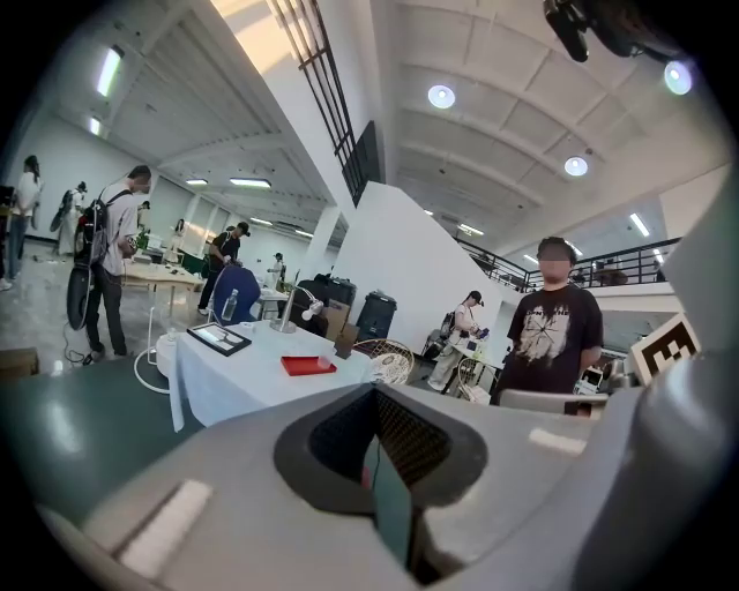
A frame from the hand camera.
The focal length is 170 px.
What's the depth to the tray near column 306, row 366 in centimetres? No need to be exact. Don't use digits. sixty-one centimetres
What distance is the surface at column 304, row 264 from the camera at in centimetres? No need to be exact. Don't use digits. two hundred ninety-four centimetres
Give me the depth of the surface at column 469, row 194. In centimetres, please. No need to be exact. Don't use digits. five hundred five centimetres
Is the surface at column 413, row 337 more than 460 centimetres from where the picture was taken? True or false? false
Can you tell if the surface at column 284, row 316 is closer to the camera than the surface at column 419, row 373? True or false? true
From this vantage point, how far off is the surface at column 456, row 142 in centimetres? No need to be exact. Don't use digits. three hundred forty centimetres
